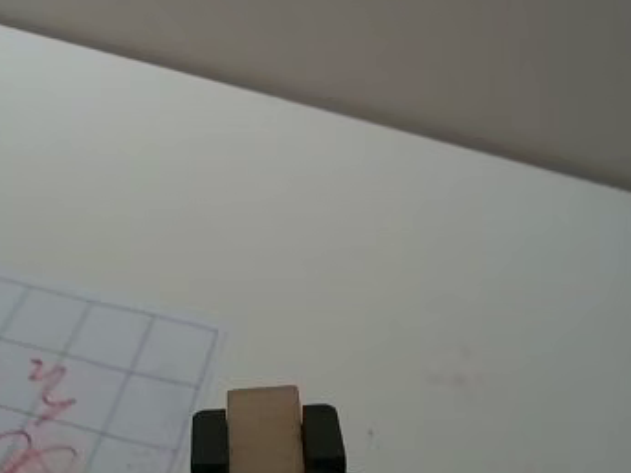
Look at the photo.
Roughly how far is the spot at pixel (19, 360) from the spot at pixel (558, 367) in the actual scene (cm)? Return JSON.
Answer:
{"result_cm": 23.2}
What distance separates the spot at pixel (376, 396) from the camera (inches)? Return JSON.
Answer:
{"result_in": 11.8}
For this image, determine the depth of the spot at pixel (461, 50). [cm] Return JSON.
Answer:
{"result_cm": 44.4}
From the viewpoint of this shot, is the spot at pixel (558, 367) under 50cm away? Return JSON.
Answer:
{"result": true}
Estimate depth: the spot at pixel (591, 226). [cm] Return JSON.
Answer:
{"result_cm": 41.5}
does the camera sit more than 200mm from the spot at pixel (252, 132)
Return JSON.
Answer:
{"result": true}
